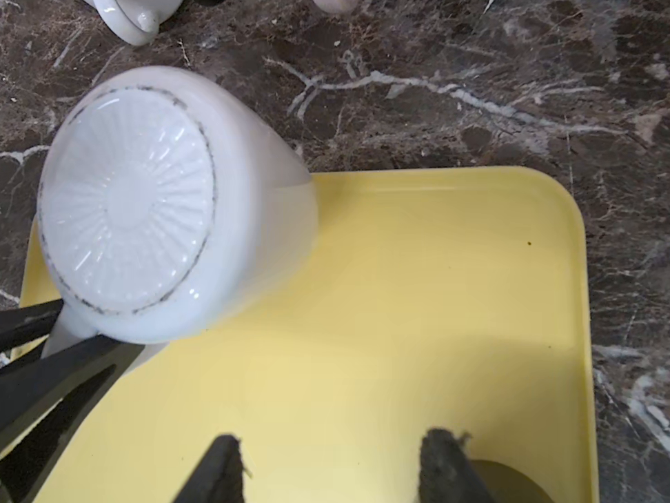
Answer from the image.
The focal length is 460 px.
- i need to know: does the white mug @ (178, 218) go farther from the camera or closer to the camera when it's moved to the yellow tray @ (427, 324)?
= farther
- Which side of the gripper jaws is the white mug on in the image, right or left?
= left
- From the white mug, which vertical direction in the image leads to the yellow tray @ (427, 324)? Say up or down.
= down
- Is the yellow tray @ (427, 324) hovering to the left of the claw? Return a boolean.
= False
